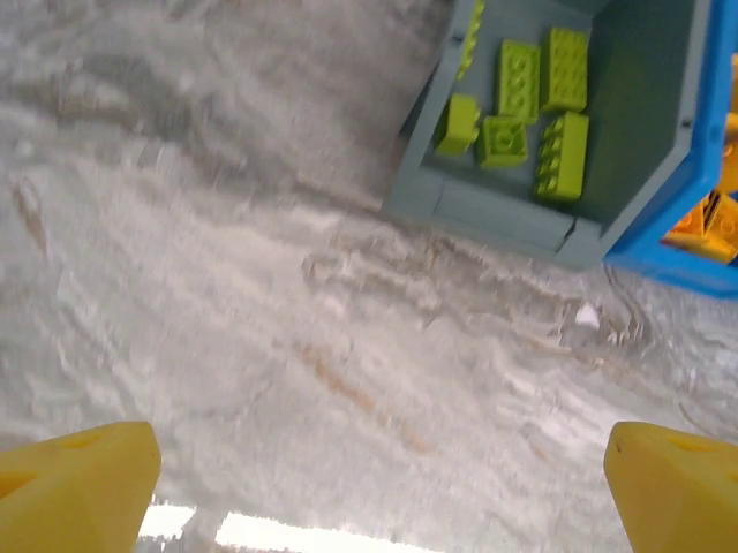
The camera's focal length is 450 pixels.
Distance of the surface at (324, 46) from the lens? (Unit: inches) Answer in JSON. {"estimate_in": 13.7}
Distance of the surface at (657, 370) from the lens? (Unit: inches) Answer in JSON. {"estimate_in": 14.2}
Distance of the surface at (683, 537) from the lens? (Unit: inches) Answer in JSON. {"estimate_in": 2.8}
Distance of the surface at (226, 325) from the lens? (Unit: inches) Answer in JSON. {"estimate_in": 12.1}
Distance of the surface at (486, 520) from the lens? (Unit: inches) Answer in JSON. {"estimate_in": 12.7}
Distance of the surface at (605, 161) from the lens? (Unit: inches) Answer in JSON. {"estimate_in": 12.4}
